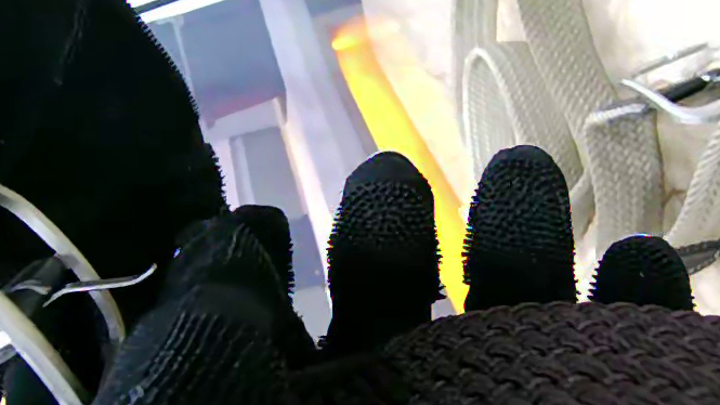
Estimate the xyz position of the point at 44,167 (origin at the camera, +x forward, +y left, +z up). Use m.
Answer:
(0.135, 0.072, 0.008)

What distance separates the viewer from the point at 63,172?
137mm

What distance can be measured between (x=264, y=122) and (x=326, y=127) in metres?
0.092

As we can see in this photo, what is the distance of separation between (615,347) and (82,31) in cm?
12.8

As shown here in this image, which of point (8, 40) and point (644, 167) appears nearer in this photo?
point (8, 40)

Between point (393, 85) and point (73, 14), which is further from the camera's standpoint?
point (393, 85)

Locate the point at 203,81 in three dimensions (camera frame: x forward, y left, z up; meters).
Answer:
(0.927, 0.242, 0.184)

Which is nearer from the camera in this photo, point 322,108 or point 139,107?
point 139,107

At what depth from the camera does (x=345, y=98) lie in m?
0.854

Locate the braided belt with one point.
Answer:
(657,377)

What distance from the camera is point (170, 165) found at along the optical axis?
148 millimetres

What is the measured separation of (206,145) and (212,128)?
719 mm

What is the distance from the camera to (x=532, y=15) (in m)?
0.292

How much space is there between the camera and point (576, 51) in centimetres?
29.4

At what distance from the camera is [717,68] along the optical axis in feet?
0.659

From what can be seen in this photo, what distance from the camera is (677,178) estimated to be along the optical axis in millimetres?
266

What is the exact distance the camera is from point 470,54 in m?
0.384

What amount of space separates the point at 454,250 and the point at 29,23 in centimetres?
54.0
